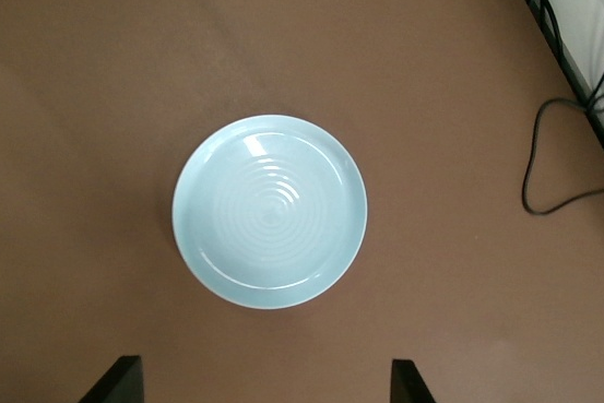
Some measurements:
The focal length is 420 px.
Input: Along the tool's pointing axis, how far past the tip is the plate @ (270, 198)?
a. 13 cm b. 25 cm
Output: b. 25 cm
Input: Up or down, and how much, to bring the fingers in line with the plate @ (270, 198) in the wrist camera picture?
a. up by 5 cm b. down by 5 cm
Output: a. up by 5 cm
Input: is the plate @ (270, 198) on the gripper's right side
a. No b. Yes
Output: a. No
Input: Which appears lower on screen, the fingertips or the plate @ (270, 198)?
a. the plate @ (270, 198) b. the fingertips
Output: b. the fingertips
